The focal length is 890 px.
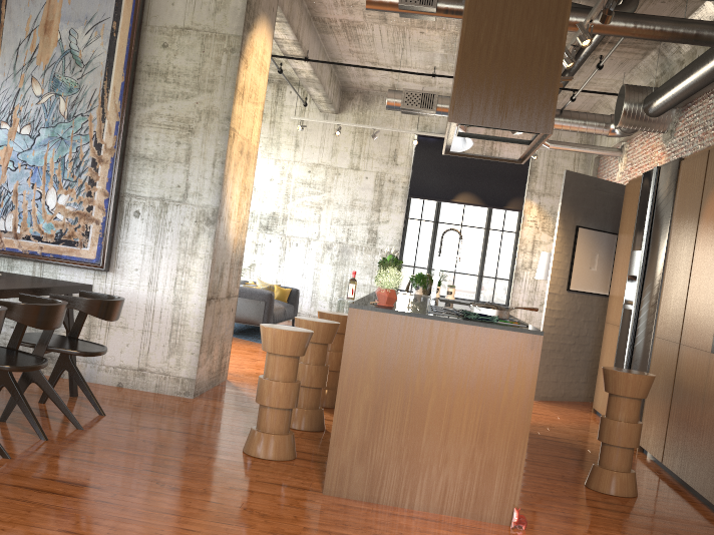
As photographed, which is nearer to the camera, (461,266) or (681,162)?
(681,162)

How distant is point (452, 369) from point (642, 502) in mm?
2300

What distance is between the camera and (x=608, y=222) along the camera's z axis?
41.5 ft

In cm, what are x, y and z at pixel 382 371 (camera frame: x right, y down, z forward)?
(16, 67, 574)

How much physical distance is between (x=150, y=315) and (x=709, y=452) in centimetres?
508

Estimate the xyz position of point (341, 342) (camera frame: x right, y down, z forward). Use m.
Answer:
(-0.16, 0.77, 9.18)

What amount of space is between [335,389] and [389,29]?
23.7ft

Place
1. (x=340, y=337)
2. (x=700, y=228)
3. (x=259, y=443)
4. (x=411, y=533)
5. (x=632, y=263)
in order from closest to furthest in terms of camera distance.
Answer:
(x=411, y=533)
(x=259, y=443)
(x=700, y=228)
(x=340, y=337)
(x=632, y=263)

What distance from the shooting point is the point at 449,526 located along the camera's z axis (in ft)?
17.9

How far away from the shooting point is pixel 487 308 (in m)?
6.17

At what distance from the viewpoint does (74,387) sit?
774 centimetres

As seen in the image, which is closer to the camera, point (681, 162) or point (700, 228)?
point (700, 228)

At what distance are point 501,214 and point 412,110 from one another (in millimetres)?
4958

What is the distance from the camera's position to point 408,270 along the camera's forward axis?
1961cm

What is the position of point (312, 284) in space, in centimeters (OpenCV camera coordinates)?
(-99, 37, 1966)

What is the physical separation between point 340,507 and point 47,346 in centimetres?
256

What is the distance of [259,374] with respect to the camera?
10.8m

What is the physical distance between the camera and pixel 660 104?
40.7 ft

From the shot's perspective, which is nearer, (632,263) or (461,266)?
(632,263)

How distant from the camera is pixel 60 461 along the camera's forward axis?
5.62 m

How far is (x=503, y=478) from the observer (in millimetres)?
5683

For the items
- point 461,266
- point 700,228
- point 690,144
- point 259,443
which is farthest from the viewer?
point 461,266

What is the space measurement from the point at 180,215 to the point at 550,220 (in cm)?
1227
